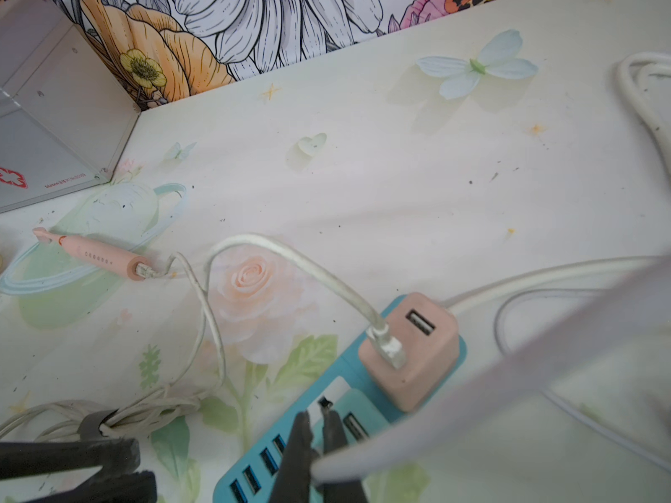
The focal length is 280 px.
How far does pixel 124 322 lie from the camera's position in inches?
9.73

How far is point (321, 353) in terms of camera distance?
197mm

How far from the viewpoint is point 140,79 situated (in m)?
0.459

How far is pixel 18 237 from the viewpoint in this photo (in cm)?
35.1

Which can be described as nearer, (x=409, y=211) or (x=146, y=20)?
(x=409, y=211)

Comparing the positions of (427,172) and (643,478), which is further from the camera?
(427,172)

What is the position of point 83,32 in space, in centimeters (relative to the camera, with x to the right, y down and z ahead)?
(-37.3, -30.1, 40.3)

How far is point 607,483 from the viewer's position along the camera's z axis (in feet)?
0.463

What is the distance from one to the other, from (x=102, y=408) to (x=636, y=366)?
357 millimetres

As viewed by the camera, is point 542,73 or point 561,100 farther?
point 542,73

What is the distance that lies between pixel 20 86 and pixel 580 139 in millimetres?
552

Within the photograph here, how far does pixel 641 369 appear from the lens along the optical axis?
16.0 centimetres

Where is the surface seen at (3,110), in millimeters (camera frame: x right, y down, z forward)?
(-367, -146, 293)

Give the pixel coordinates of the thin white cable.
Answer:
[487, 383]

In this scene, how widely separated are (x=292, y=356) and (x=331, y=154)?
0.628 feet

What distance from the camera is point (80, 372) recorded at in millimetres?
231

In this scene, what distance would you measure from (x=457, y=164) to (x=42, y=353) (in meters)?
0.420

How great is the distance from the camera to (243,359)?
0.207 m
